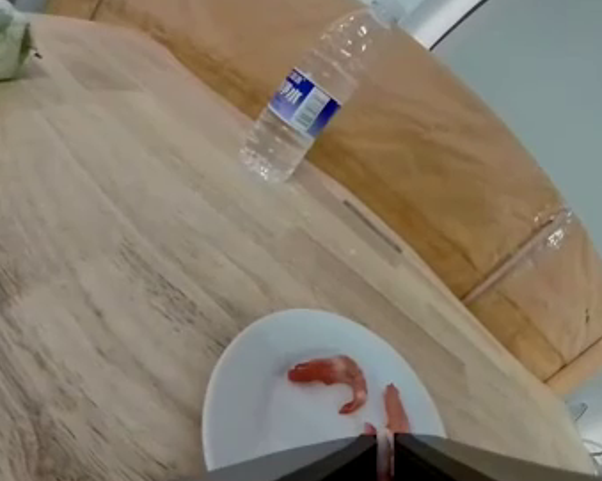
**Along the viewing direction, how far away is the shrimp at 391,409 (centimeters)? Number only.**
13.8

